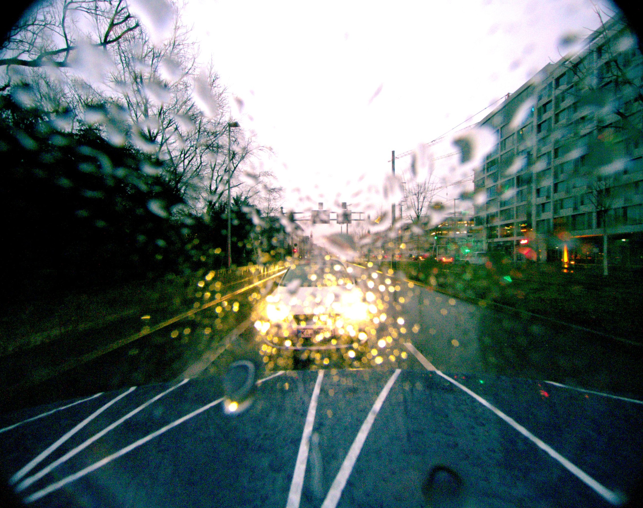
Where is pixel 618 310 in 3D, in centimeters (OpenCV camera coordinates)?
(744, 137, 569)

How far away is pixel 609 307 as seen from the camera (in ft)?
19.5

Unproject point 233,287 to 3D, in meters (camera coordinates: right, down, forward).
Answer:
(-4.49, 1.54, 11.39)

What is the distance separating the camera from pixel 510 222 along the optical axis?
48.0m

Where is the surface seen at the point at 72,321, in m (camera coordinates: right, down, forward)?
(-4.60, 1.20, 4.16)

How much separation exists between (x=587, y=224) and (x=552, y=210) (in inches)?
216

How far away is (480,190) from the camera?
5723 cm

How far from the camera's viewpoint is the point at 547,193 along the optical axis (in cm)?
3810

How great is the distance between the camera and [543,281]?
11.2 metres

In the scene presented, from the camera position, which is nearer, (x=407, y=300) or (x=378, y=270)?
(x=407, y=300)

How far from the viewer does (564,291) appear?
27.1ft

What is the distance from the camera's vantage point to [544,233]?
1512 inches

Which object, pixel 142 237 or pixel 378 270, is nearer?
pixel 142 237

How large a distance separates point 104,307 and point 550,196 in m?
54.8

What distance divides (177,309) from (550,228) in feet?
173

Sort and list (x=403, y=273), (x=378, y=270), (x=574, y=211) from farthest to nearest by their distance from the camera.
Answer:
(x=574, y=211) → (x=378, y=270) → (x=403, y=273)

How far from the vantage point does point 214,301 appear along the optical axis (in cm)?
789

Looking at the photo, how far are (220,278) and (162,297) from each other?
3650 millimetres

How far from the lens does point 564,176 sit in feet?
116

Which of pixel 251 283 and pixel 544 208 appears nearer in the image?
pixel 251 283

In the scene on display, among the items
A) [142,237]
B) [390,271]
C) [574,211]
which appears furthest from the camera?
[574,211]

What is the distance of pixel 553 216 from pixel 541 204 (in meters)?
3.40

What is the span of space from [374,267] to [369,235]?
6.94m
